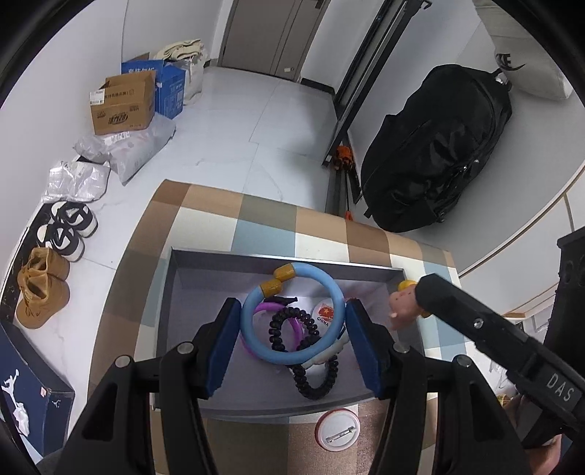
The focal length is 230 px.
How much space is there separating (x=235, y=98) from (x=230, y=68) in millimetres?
911

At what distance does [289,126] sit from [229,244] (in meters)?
1.23

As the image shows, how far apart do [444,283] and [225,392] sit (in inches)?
6.25

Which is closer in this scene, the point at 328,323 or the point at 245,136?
the point at 328,323

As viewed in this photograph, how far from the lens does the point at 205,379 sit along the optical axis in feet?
0.20

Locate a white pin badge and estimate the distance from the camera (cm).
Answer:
(337, 431), 14.0 cm

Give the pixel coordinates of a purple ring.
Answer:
(263, 307)

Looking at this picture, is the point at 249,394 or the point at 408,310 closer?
the point at 408,310

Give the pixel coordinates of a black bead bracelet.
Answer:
(314, 387)

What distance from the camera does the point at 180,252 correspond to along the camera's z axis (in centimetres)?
12.8

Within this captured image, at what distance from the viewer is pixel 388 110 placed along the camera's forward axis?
79.1 cm

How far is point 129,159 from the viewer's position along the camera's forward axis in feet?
2.04

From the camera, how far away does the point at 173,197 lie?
21.6 cm

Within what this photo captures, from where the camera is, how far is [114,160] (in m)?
0.60

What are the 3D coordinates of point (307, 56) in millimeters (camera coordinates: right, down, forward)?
(151, -1848, 1568)

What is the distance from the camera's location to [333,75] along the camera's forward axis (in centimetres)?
171.3

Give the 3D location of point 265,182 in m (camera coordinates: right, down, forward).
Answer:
(-0.107, -0.269, 0.885)

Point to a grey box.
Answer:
(175, 292)

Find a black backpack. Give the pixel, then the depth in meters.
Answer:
(438, 145), 0.319 meters

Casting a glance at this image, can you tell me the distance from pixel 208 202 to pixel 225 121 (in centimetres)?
109.0

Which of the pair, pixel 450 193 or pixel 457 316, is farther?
pixel 450 193

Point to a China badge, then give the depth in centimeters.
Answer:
(326, 313), 19.4 centimeters

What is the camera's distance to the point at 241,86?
140.5 cm
